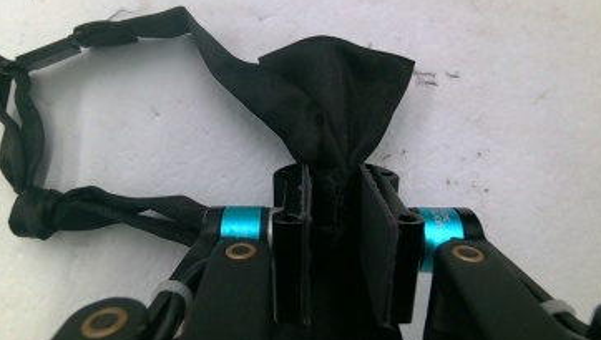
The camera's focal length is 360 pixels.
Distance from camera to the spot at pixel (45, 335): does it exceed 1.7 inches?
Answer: Yep
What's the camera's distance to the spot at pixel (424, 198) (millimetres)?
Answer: 115 millimetres
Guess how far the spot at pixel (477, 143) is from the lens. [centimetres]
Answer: 11.9 centimetres
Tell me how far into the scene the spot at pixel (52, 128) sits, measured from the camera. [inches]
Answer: 4.6 inches
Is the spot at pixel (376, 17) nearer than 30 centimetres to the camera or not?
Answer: Yep
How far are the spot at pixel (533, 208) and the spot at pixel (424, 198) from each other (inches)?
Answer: 1.4 inches
